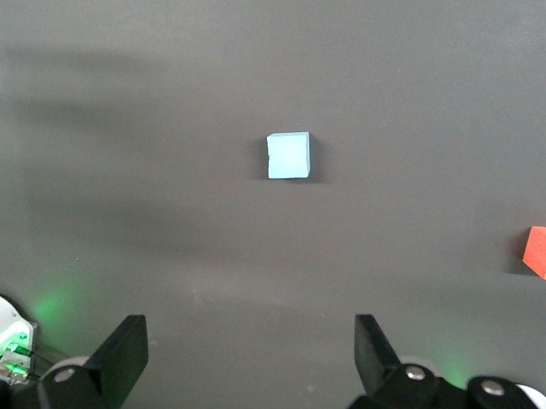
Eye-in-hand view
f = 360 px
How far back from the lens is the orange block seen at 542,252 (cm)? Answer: 53.1 centimetres
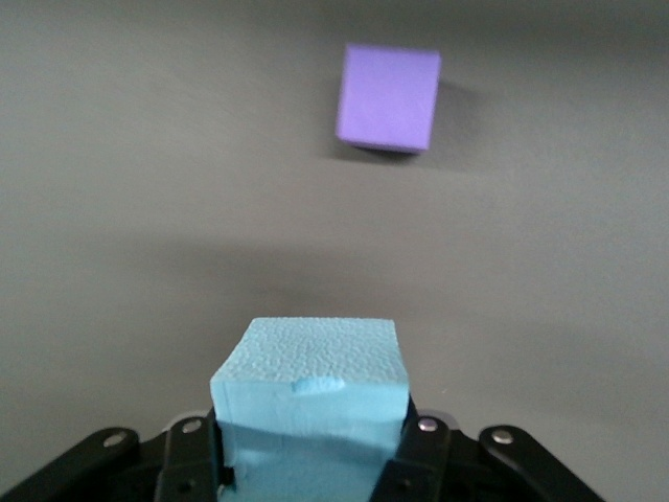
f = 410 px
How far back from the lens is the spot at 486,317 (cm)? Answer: 34.3 centimetres
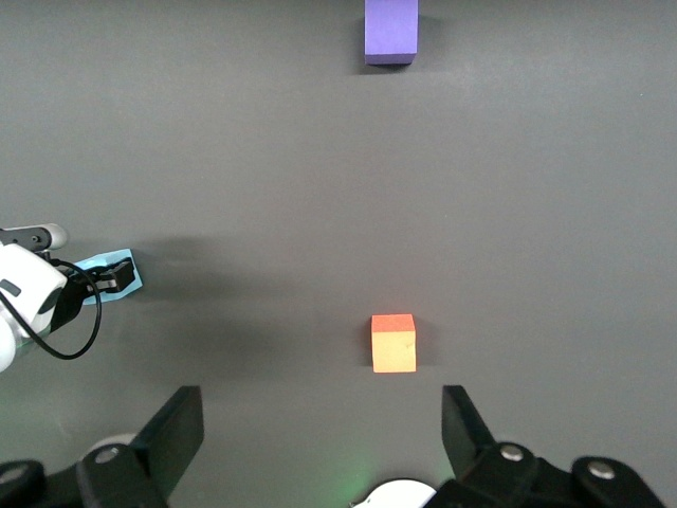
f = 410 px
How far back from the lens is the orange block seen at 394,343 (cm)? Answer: 56.8 centimetres
